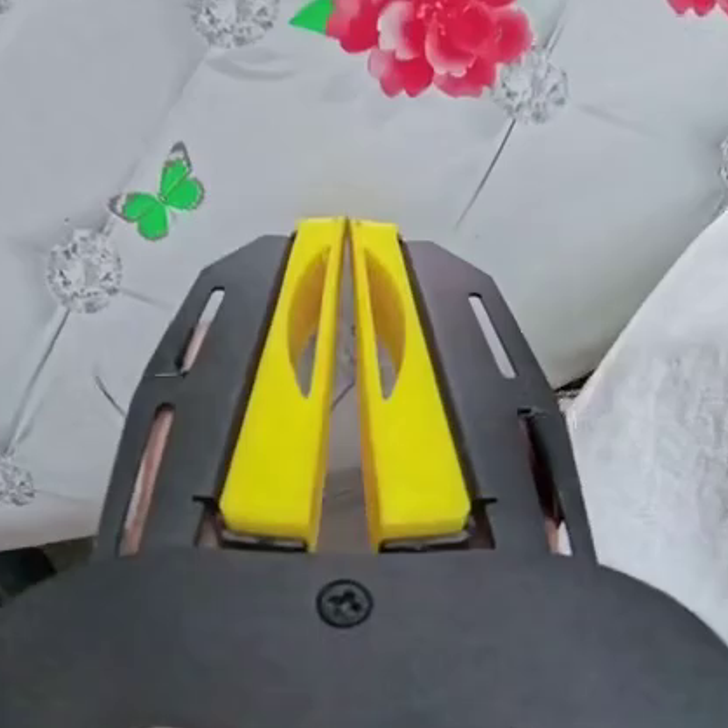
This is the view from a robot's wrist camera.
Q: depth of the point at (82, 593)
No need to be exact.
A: From the viewpoint of this photo, the point at (82, 593) is 5 cm away.
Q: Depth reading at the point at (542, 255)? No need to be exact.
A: The scene depth at the point at (542, 255) is 17 cm.
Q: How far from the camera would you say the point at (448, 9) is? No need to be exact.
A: Relative to the camera, the point at (448, 9) sits at a depth of 14 cm.
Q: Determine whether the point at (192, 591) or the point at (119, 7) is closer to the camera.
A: Comparing the point at (192, 591) with the point at (119, 7), the nearer to the camera is the point at (192, 591).
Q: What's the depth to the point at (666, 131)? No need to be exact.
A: Along the camera's viewing axis, the point at (666, 131) is 16 cm out.
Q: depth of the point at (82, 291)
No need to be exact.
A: The z-distance from the camera to the point at (82, 291) is 16 cm.
